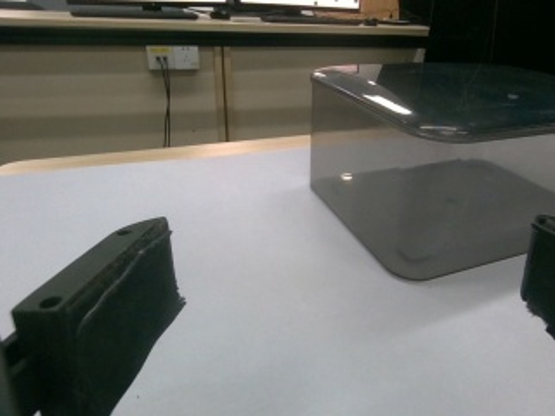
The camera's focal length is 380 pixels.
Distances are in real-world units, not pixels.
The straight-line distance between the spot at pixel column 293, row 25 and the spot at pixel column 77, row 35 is 0.70 metres.
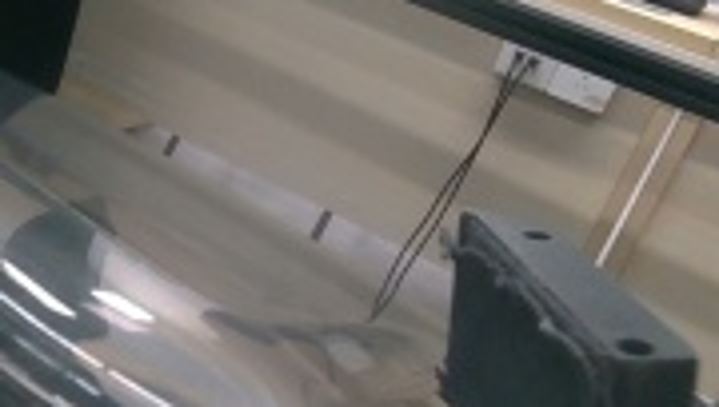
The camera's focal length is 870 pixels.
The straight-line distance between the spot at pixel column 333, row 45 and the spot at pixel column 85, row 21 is 0.55 metres.
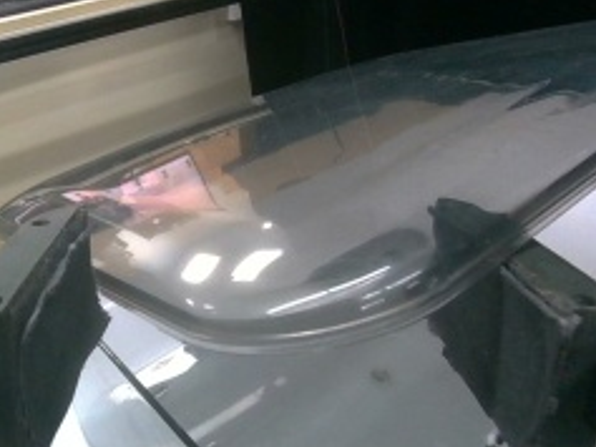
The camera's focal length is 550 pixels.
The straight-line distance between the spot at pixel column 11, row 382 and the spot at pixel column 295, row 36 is 1.43 metres.
